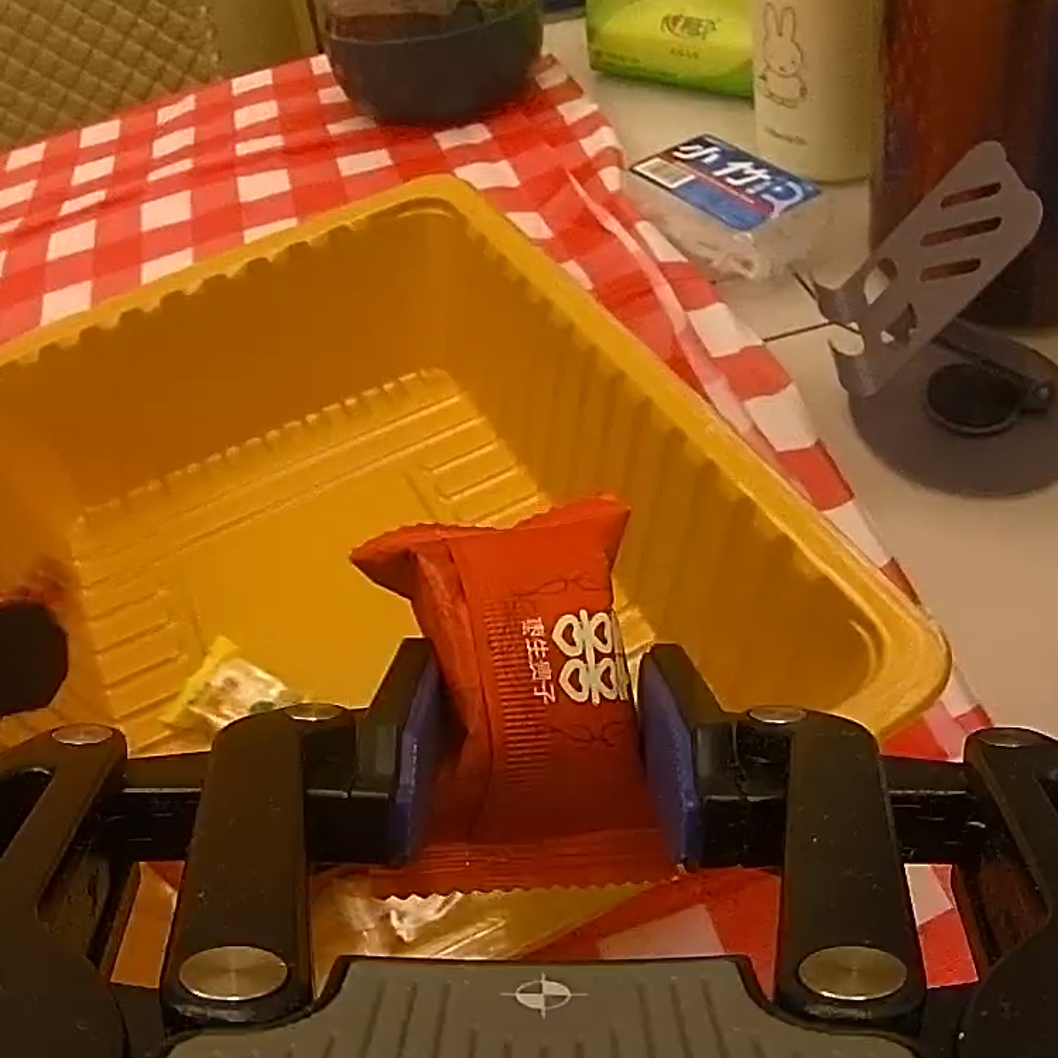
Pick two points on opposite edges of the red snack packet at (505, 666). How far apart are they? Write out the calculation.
Physical size ≈ 4.8 cm
Endpoints: (488, 528), (533, 887)
Size in pixels = √((533 - 488)² + (887 - 528)²) = 362 px
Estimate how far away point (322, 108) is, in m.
0.613
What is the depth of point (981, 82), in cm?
33.4
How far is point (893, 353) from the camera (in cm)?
31.9
